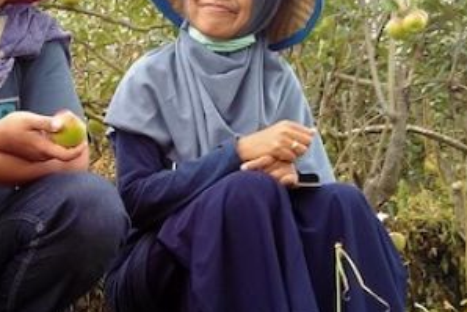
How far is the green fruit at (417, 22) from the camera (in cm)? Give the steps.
Opposite edges: (401, 21), (428, 20)
True size ~ 7.1 cm
Size in pixels = sqrt((428 - 401)**2 + (21 - 20)**2) = 27 px
Focal length ~ 1030 px
Distance = focal length * true size / size in pixels = 1030 * 7.1 / 27 = 270.9 cm
